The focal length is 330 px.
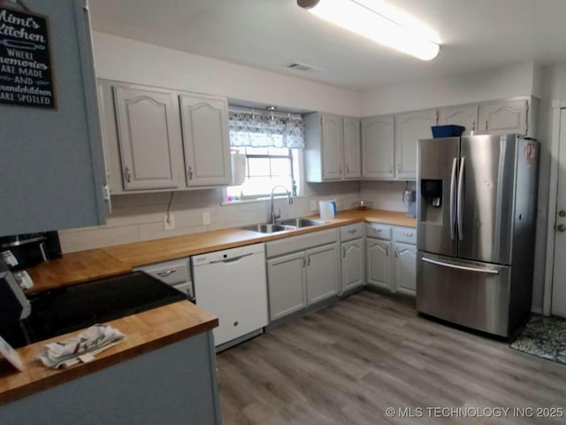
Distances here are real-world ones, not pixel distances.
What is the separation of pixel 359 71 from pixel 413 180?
4.53 ft

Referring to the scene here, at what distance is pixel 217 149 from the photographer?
2781mm

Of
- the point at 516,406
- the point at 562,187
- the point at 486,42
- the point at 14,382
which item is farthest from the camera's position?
the point at 562,187

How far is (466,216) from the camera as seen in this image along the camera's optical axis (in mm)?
2748

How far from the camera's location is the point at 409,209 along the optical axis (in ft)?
12.7

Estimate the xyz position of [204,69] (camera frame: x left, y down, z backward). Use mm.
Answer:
(665, -1213, -2785)

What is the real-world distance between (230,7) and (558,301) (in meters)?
3.83

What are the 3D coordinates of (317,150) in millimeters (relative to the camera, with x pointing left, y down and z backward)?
(-389, -702, -3748)

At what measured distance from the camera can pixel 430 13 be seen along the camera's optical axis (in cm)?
203

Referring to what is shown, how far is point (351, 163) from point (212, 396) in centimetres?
330

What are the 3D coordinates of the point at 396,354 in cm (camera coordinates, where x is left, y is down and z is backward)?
(-89, 111, -258)

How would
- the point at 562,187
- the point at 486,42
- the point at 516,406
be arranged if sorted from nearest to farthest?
the point at 516,406 → the point at 486,42 → the point at 562,187

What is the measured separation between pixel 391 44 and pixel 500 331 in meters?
2.42

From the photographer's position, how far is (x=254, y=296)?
9.18 ft

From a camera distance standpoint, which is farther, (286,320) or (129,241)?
(286,320)

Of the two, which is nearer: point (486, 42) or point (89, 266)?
point (89, 266)

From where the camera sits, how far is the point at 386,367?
2.42m

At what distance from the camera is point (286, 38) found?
7.77 feet

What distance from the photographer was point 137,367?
43.6 inches

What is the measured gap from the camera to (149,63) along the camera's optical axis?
2488 millimetres

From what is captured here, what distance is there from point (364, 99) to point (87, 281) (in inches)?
147

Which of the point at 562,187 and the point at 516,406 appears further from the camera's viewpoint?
the point at 562,187

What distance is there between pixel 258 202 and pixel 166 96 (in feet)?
4.57
